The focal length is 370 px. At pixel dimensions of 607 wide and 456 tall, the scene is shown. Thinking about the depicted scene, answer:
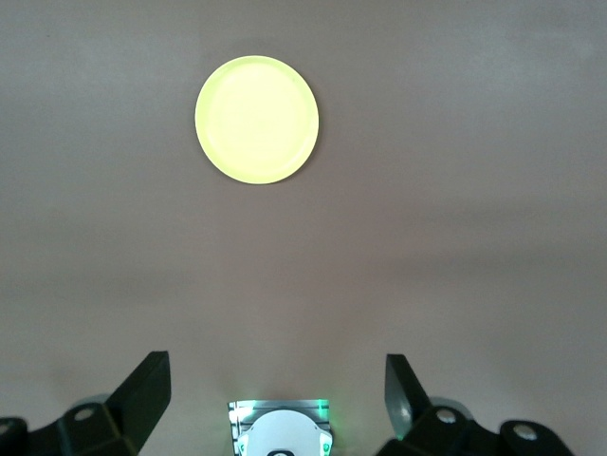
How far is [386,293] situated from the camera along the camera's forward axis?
0.64m

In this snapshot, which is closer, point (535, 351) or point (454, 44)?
point (454, 44)

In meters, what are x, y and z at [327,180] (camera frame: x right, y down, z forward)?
(0.035, -0.079, 0.589)

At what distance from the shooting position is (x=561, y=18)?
51.9cm

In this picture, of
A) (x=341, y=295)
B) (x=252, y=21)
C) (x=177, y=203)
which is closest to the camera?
(x=252, y=21)

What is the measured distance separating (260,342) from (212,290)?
132 mm

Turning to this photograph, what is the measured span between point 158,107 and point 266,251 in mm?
281

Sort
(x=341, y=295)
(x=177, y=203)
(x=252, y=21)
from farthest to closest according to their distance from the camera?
(x=341, y=295)
(x=177, y=203)
(x=252, y=21)

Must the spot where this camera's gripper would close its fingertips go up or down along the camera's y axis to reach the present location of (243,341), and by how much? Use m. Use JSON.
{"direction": "down", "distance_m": 0.146}

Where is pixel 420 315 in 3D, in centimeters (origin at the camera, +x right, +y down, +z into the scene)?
(20.5, 15.5, 65.6)

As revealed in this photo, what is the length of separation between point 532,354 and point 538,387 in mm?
76

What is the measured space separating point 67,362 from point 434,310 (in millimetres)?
693

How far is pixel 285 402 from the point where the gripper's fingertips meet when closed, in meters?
0.62

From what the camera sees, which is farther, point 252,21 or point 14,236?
point 14,236

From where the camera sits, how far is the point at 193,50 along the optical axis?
0.54m

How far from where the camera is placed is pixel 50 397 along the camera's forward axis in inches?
28.17

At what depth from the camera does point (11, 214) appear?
2.002 feet

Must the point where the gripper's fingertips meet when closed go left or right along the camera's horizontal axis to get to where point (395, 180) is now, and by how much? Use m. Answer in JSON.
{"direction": "right", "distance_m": 0.153}

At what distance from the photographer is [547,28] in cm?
52.3

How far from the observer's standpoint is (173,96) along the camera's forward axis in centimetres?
55.5

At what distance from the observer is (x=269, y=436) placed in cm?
66.0

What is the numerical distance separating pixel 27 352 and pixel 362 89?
0.77 m

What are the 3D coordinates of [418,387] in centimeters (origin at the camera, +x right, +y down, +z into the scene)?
(3.8, 5.2, 12.2)

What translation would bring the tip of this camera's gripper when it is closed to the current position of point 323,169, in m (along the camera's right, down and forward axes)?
(0.039, -0.155, 0.420)

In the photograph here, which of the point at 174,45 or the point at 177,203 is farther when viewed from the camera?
the point at 177,203

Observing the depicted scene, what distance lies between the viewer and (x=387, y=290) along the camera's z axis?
0.64 metres

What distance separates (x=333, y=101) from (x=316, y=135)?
58 mm
